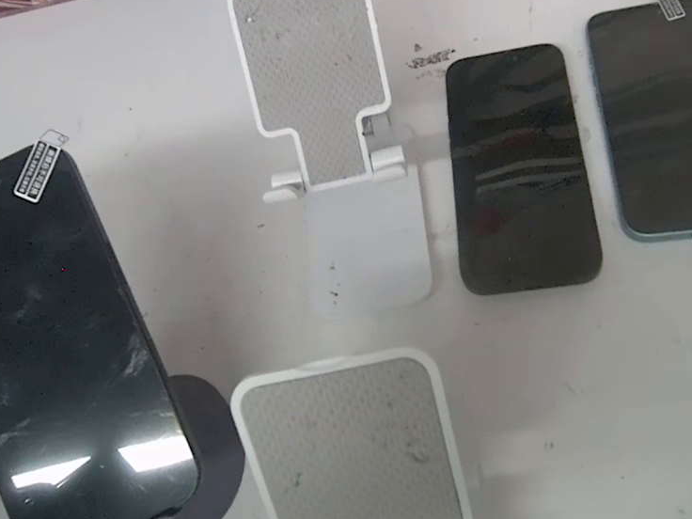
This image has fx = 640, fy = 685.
Input: Between saying the black phone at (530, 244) is on the photo's right and saying it is on the photo's left, which is accurate, the first or the second?
Output: the first
Input: If this image were projected onto a see-through screen, is the black phone on the left or right for viewers behind the screen?
Output: left
